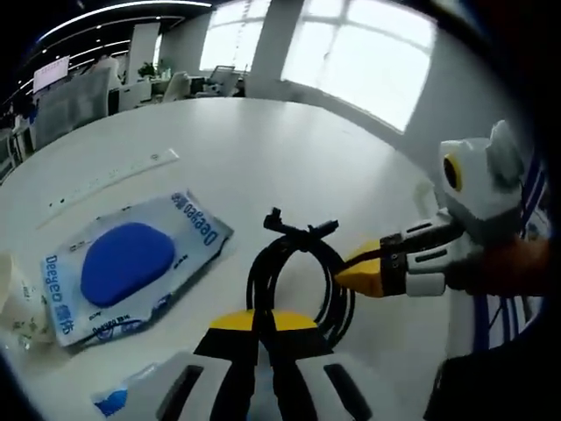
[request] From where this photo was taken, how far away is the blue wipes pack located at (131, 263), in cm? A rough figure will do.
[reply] 14 centimetres
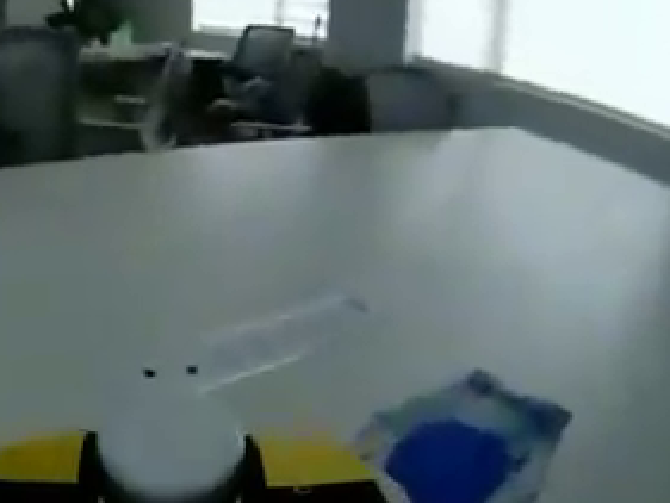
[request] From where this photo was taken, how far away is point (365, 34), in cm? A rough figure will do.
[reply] 302 centimetres
